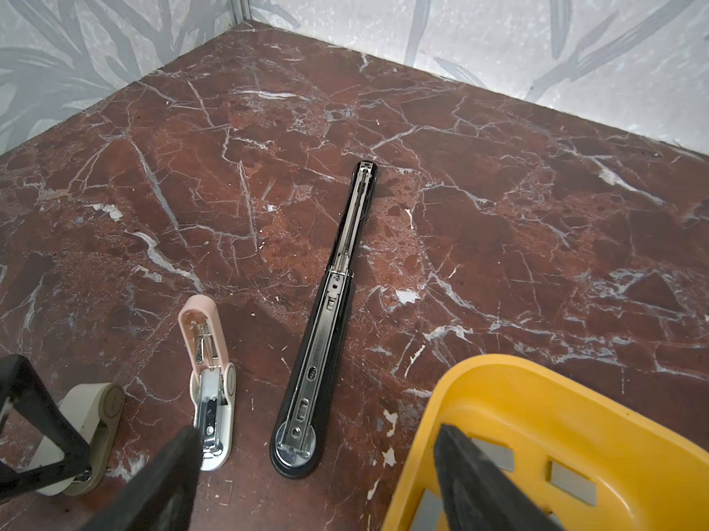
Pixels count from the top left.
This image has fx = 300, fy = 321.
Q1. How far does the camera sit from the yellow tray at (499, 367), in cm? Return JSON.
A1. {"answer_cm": 19}

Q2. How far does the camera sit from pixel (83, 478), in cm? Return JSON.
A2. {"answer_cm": 18}

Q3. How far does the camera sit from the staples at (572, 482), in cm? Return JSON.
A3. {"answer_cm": 22}

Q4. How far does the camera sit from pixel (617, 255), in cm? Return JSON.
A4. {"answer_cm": 33}

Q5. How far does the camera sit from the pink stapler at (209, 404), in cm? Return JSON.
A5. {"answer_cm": 21}

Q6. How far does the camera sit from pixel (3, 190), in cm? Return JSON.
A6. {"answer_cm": 32}

